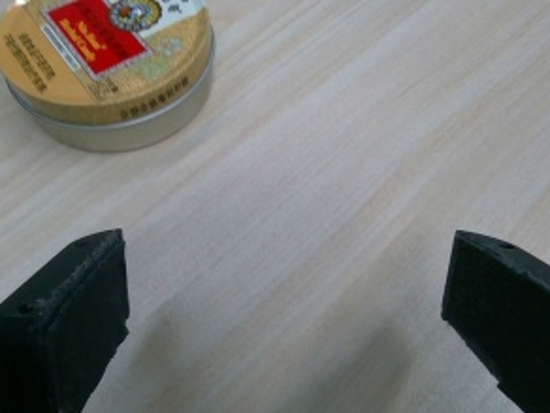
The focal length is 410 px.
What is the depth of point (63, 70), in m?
0.124
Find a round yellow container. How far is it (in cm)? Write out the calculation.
Location: (104, 61)
Edge pixels: (4, 75), (210, 75)
Apparent size = 210 - 4 = 206 px
True size ≈ 6.3 cm
Depth = focal length × true size / apparent size = 410 × 6.3 / 206 = 12.5 cm
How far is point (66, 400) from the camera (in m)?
0.066
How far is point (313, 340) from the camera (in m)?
0.114
